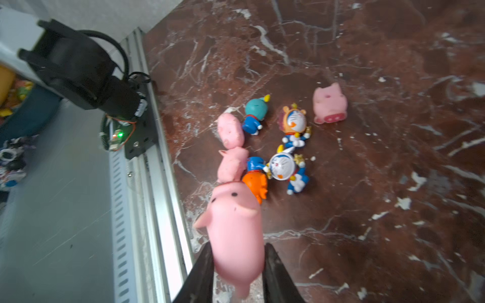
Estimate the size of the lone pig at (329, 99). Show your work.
Real size: about 4.0 cm
Edges: (328, 86), (331, 122)
Apparent size = sqrt((331 - 328)^2 + (122 - 86)^2) = 36 px
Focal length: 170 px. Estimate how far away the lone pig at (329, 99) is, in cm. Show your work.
Depth = focal length * real size / apparent size = 170 * 4.0 / 36 = 18.9 cm
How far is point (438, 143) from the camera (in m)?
0.157
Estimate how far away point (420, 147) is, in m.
0.161
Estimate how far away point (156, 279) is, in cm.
21.9
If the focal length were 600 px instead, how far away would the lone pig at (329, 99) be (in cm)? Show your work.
Depth = focal length * real size / apparent size = 600 * 4.0 / 36 = 66.7 cm
